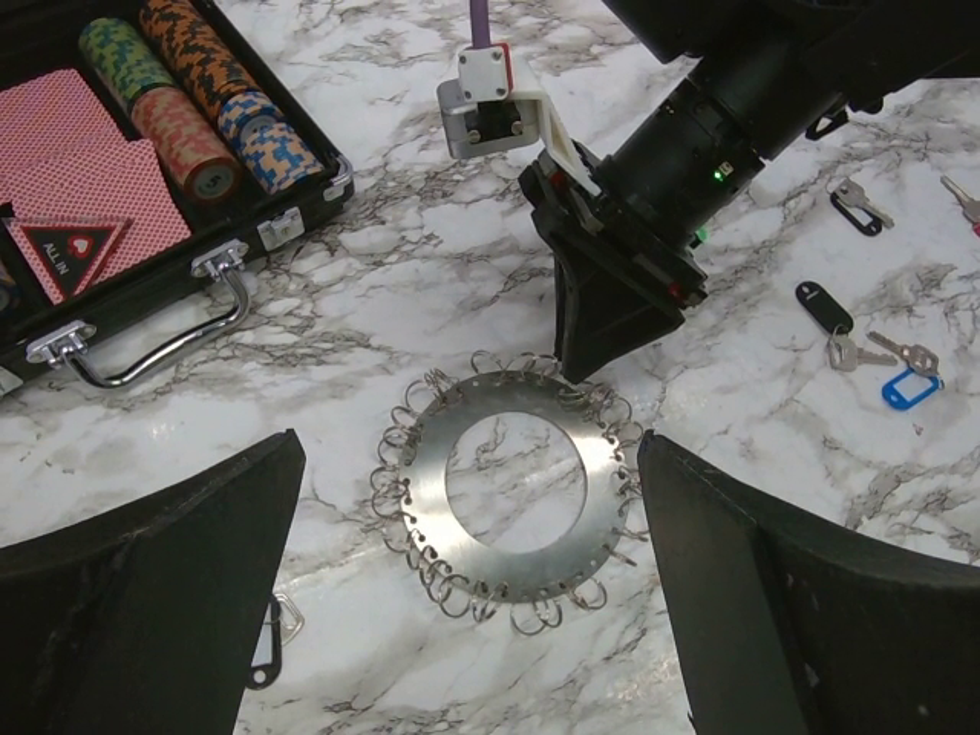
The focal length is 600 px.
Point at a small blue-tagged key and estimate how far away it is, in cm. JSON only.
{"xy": [896, 398], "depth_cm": 41.4}
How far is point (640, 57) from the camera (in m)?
0.511
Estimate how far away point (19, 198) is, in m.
0.362
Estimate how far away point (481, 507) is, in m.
0.354
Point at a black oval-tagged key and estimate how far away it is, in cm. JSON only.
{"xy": [818, 302], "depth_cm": 43.4}
